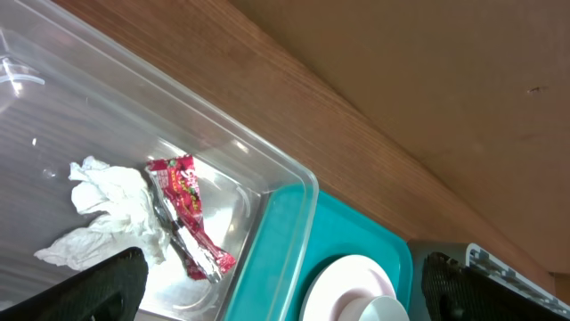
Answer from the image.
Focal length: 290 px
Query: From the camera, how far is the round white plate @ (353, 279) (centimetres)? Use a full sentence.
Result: Measured from the camera, the round white plate is 42.3 cm away.
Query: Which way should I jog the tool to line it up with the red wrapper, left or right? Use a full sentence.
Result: In this image, the red wrapper sits on the gripper's left.
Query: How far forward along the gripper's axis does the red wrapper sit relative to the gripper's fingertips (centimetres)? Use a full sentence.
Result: The forward offset of the red wrapper from the gripper's fingertips along the approach axis is 18.9 cm.
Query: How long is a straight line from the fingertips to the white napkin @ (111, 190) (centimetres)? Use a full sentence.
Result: Measured from the fingertips, the white napkin @ (111, 190) is 23.8 cm away.
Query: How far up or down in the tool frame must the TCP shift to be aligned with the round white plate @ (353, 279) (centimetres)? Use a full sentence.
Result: In the tool frame, the vertical correction needed to align with the round white plate @ (353, 279) is 27.0 cm down.
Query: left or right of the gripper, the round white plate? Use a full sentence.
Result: To bring the tool in line with the round white plate, nudge it right.
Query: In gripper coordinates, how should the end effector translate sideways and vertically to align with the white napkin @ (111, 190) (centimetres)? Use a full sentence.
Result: To center the white napkin @ (111, 190) on the tool axis, the gripper moves 16.3 cm left and 7.1 cm down.
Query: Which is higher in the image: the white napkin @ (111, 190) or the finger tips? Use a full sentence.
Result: The white napkin @ (111, 190) is higher in the image.
